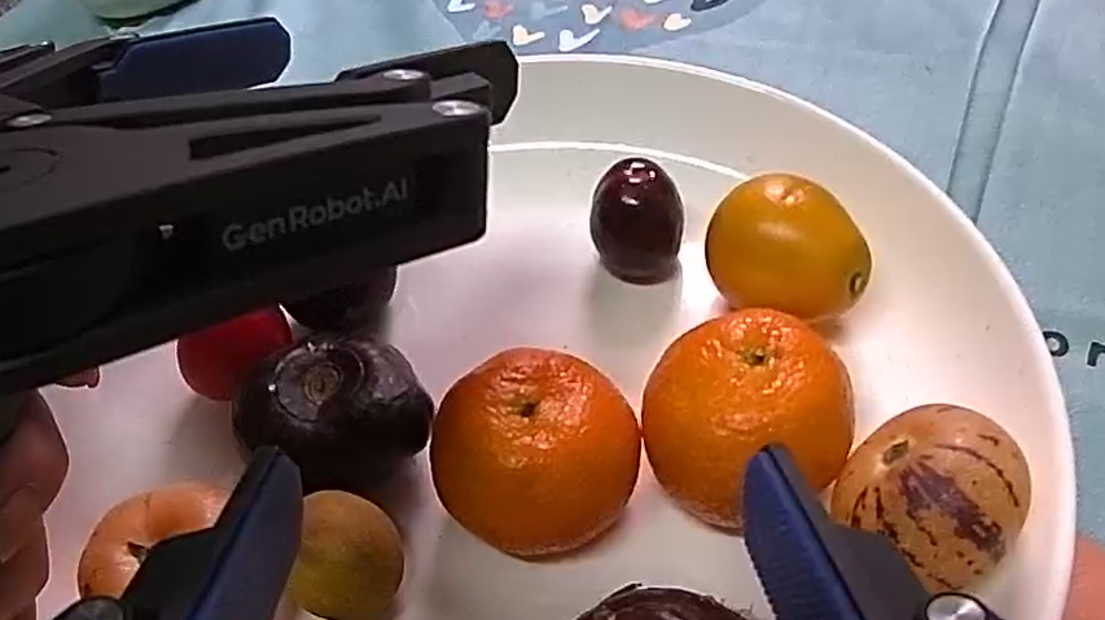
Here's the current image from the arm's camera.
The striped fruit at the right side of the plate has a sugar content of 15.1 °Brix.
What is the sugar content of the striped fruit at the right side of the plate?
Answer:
15.1 °Brix
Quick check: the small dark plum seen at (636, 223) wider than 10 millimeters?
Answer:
yep
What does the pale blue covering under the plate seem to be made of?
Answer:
Fabric or a cloth-like material
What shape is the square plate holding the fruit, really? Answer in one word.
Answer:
Round
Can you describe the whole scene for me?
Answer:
A round white plate holding an assortment of fruit sits on a pale blue covering with small printed designs. Black gripper parts with dark blue tips reach in over the plate, and part of a hand shows at the left edge. The fruits range from bright orange and yellow to red and very dark purple.
